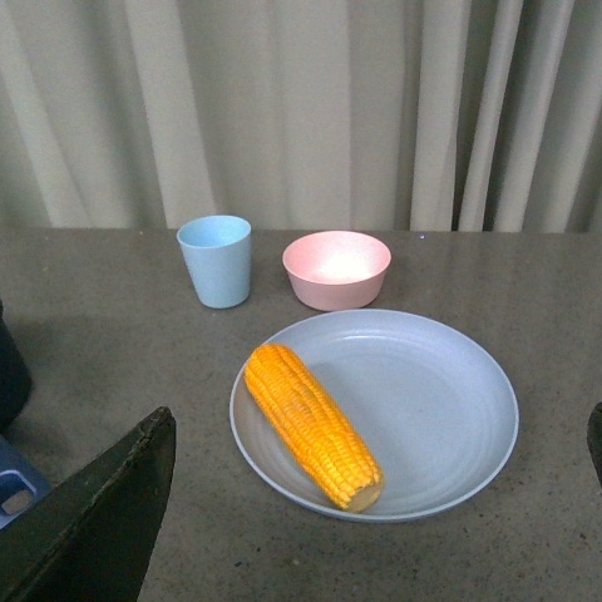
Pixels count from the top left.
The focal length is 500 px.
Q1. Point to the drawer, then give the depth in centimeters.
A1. I can't tell, because I don't see any drawer.

Q2. To aim straight at the corn seen at (311, 425), how far up or down in the end effector's frame should the gripper travel? Answer in a sentence.
A2. Offset is 17.5 centimetres down.

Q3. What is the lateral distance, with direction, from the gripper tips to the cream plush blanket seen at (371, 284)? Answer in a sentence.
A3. I can't find the cream plush blanket in this picture.

Q4. how far are the fingertips from the plate seen at (439, 401)? Tell me briefly.
A4. About 33.9 centimetres straight-line.

